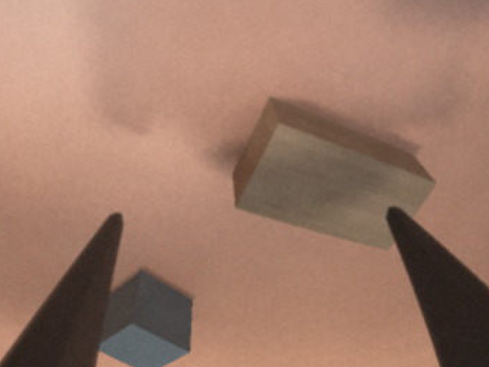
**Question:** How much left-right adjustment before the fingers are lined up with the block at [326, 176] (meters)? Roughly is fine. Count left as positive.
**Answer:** -0.02

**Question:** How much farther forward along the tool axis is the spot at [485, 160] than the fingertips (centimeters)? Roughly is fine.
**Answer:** 3

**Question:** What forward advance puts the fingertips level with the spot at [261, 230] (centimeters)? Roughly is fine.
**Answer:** 3

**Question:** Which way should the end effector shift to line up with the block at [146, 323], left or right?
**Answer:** left

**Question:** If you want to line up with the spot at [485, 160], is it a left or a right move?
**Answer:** right

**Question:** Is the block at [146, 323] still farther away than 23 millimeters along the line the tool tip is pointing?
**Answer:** no

